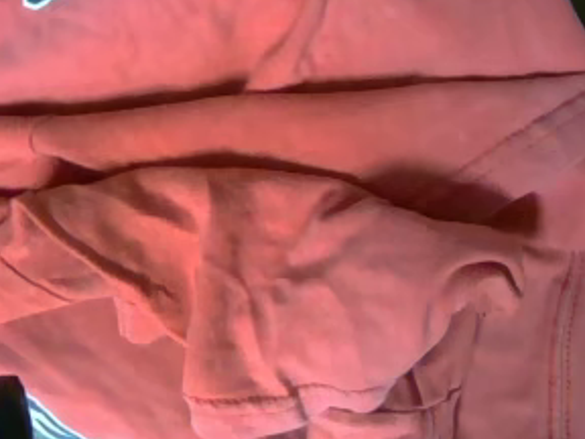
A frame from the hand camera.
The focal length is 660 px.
- the surface at (523, 177) distance to camera (centimetres): 21.8
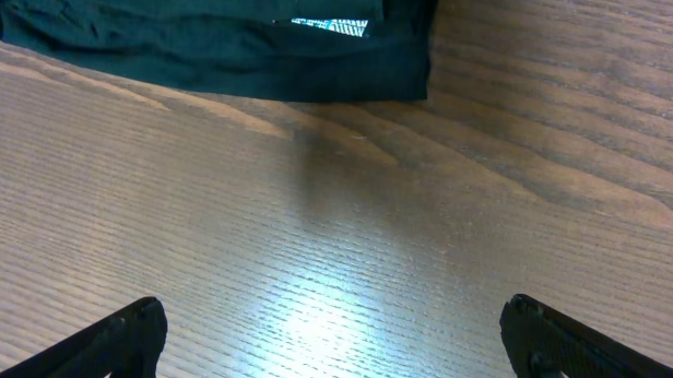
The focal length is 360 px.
- the surface at (475, 247) distance to camera (centimetres): 18.8
